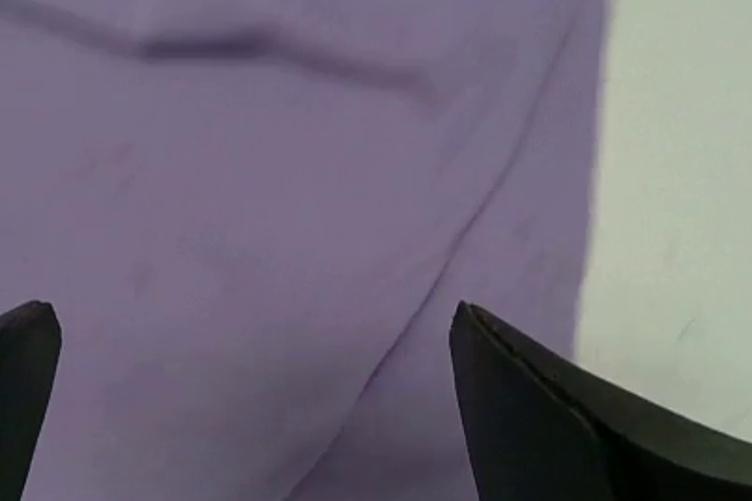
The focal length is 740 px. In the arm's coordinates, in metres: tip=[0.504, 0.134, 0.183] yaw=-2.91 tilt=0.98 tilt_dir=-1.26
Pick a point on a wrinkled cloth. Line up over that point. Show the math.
Wrinkled cloth: at (219, 68)
Going straight down, the gripper lands at: (314, 311)
Gap right in the image: about -0.043 m
Gap up in the image: about 0.107 m
Image right, in the arm's axes = (cos(yaw), sin(yaw)) = (cos(-2.91), sin(-2.91)) = (-0.973, -0.230)
Image up, in the arm's axes = (-sin(yaw), cos(yaw)) = (0.230, -0.973)
Move = gap right * image right + gap up * image up = -0.043 * (-0.973, -0.230) + 0.107 * (0.230, -0.973) = (0.066, -0.094) m
Target = tip + move = (0.504, 0.134) + (0.066, -0.094) = (0.570, 0.040) m
Length of the move = sqrt(0.066^2 + (-0.094)^2) = 0.115 m
Already lined up (within 0.02 m)? 0.115 >= 0.02, so no
